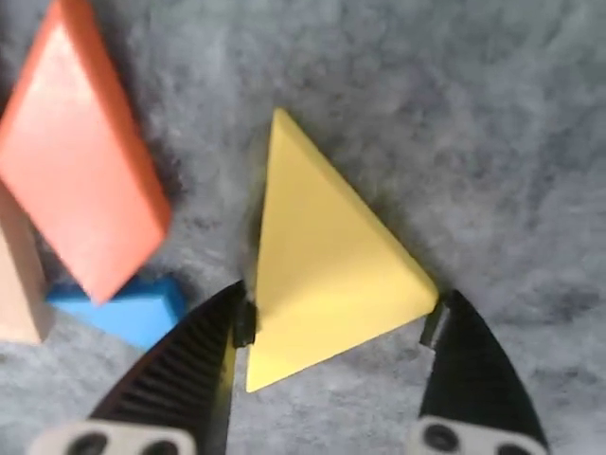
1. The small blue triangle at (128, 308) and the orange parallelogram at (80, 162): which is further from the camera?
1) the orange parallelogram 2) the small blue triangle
2
